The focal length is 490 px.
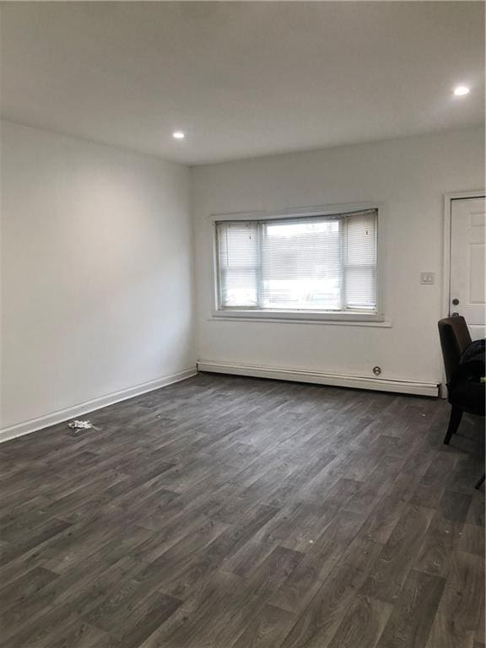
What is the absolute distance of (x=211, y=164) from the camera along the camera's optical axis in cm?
592

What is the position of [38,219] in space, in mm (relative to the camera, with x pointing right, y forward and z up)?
(-1743, 4184, 888)

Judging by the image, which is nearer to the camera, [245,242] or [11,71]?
[11,71]

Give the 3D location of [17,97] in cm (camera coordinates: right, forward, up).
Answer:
(-156, 340, 157)

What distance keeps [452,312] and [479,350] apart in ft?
4.10

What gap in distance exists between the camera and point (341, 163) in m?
5.17

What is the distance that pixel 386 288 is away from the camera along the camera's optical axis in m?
5.06

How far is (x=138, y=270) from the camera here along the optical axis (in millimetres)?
5297

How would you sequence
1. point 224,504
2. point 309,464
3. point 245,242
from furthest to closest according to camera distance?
point 245,242
point 309,464
point 224,504

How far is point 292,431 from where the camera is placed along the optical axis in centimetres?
404

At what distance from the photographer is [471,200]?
4.59m

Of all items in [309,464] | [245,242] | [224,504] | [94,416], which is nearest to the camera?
[224,504]

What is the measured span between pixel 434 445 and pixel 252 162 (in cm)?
366

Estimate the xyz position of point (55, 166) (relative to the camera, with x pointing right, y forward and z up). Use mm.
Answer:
(-1649, 4312, 1382)

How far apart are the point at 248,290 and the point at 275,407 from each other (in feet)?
5.94

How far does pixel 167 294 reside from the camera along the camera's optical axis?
5770 millimetres

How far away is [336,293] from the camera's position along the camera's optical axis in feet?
18.0

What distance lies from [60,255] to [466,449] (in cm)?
369

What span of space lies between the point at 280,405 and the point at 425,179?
103 inches

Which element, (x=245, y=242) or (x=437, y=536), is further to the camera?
(x=245, y=242)

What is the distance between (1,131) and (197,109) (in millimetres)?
1565

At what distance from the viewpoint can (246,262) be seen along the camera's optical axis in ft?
19.7

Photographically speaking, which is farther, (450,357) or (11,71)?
(450,357)
